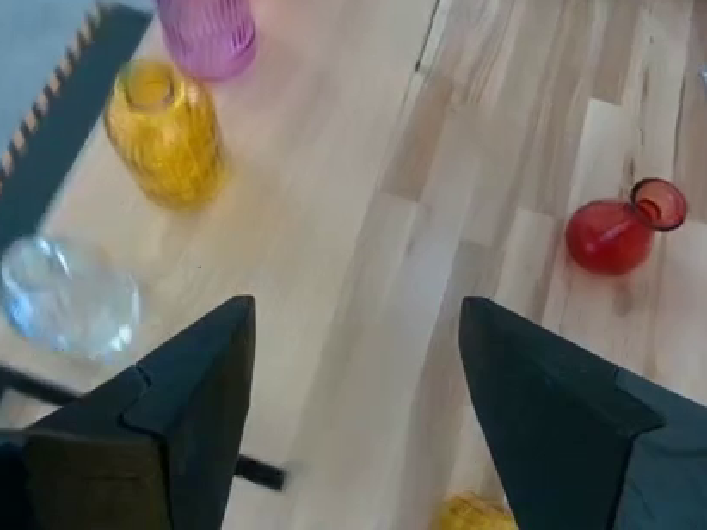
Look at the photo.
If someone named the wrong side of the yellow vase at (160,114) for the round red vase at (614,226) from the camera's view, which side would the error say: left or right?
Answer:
Left.
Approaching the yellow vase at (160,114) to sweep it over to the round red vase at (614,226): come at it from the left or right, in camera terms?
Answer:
Left.
